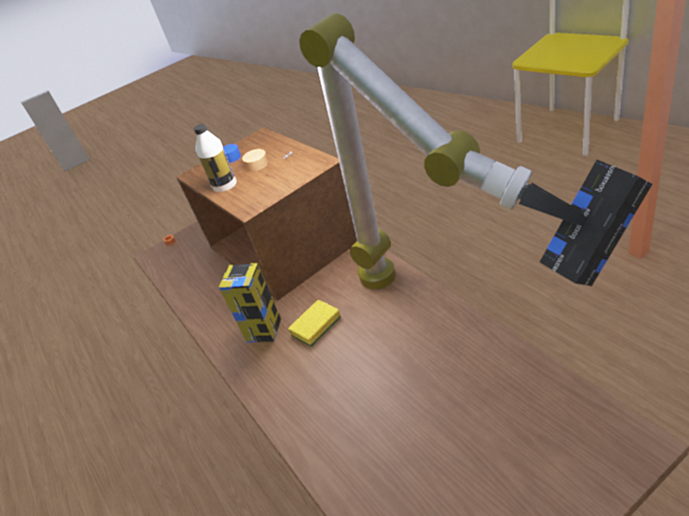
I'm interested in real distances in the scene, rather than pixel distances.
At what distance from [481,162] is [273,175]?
2.044 feet

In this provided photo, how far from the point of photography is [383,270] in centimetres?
140.8

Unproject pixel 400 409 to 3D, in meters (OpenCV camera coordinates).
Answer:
(0.113, 0.303, 1.135)

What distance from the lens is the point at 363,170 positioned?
1216mm

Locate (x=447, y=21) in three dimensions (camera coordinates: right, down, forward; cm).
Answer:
(64.2, -147.6, 355.3)

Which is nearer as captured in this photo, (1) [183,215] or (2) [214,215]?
(2) [214,215]

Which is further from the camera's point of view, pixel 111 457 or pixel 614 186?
pixel 111 457

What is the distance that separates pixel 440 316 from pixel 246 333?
457 millimetres

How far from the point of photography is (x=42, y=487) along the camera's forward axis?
7.072ft

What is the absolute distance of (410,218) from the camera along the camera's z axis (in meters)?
2.905

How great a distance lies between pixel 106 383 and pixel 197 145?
1559 mm

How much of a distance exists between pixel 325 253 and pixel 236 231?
365mm

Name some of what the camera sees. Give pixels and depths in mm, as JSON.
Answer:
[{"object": "cap", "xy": [232, 152], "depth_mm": 1535}, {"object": "box", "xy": [602, 226], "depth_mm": 911}]

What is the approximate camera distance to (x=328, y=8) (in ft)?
13.663

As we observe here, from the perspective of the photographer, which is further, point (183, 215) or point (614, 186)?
point (183, 215)

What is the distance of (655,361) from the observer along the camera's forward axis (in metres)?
1.969

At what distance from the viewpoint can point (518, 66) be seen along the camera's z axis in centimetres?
291.6

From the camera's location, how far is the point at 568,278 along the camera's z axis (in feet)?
3.092
